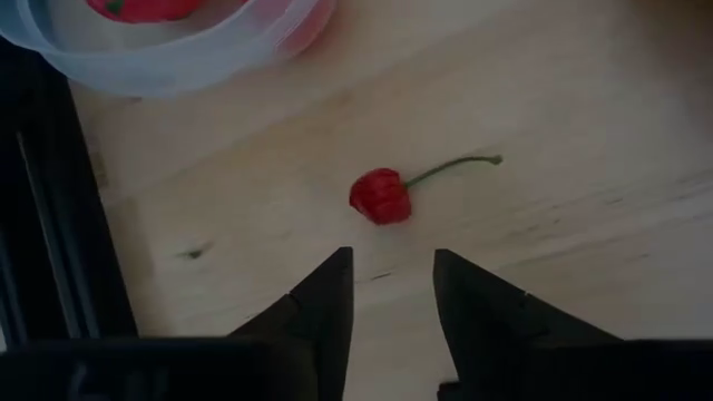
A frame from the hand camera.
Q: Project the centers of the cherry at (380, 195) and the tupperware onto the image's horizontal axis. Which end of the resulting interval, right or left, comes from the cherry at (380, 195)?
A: right
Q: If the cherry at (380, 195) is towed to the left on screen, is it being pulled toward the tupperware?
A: yes
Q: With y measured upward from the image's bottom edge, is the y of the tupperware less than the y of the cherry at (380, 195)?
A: no
